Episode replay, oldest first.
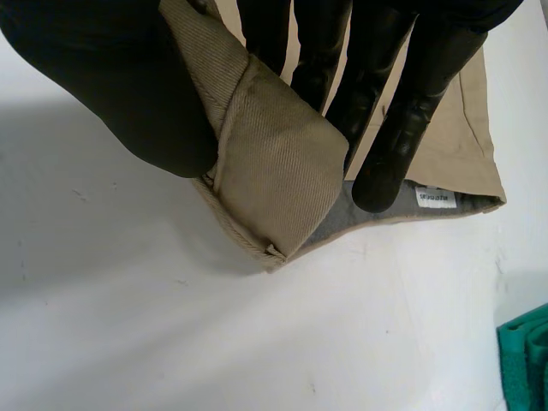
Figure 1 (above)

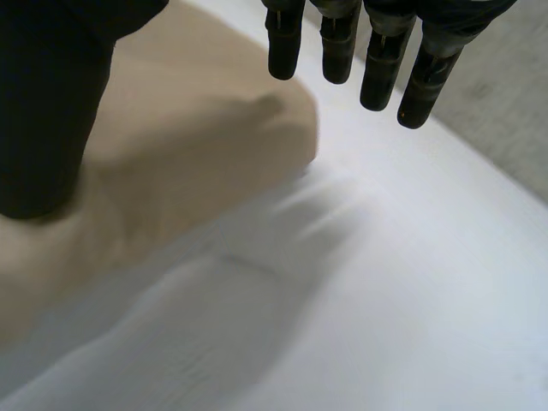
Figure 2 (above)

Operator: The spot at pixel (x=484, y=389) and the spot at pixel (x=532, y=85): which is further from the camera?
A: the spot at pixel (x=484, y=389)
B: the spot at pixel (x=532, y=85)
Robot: B: the spot at pixel (x=532, y=85)
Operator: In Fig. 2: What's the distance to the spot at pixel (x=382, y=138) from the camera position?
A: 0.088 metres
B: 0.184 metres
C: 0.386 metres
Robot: C: 0.386 metres
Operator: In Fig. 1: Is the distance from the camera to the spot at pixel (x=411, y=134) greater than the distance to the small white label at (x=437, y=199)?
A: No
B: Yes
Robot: A: No
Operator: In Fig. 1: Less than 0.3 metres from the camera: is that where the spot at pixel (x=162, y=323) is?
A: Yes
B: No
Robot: A: Yes
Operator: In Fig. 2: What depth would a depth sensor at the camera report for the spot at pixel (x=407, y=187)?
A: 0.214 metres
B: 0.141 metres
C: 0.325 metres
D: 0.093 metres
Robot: C: 0.325 metres
